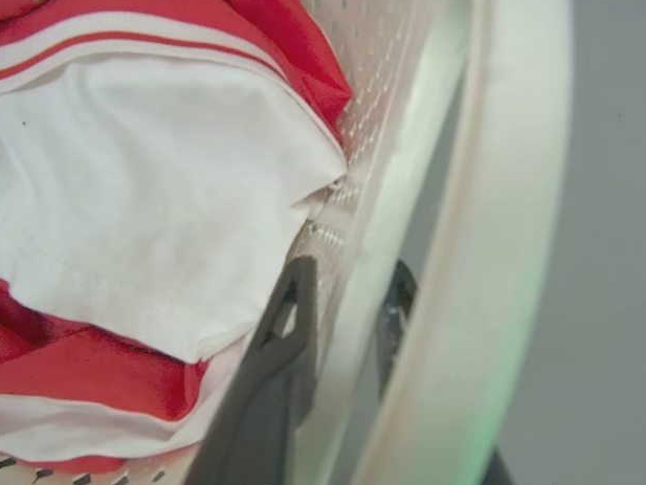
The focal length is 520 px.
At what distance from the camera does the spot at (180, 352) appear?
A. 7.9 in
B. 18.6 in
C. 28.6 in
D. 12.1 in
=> A. 7.9 in
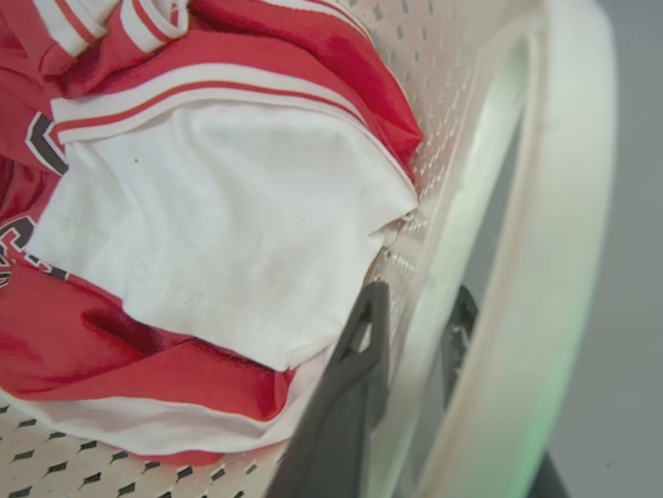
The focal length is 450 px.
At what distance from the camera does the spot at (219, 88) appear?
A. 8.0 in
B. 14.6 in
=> A. 8.0 in
